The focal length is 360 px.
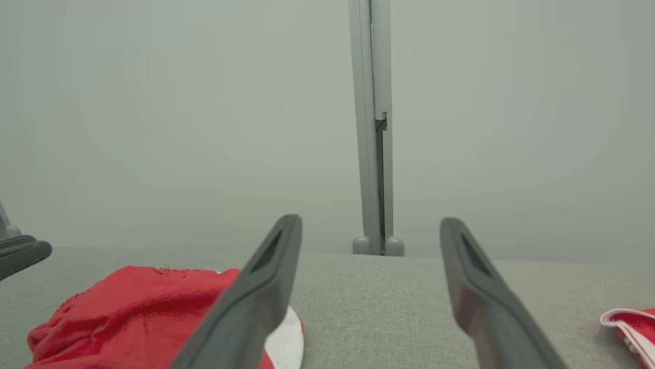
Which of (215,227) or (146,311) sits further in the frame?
(215,227)

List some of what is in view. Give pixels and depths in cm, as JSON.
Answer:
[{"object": "garment", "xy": [118, 343], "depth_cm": 20.7}]

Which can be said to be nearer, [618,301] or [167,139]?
[618,301]

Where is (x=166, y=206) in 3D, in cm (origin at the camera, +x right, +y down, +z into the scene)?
(-37.2, 5.1, 87.3)

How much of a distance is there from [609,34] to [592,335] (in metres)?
0.478

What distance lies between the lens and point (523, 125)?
1.897 feet

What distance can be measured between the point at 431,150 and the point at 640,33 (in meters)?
0.367

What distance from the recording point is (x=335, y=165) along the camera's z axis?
28.03 inches

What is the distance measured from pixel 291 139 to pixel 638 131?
616 mm

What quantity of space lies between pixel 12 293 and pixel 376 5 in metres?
0.640

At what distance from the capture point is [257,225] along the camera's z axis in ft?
2.671

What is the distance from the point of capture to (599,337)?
26.2 cm

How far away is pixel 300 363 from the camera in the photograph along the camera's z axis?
0.879ft

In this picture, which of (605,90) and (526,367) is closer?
(526,367)

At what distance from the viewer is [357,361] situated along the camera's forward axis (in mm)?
271

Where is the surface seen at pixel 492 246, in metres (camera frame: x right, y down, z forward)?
(0.328, 0.122, 0.663)

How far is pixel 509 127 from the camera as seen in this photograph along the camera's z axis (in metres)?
0.586

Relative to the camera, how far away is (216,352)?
0.065 m
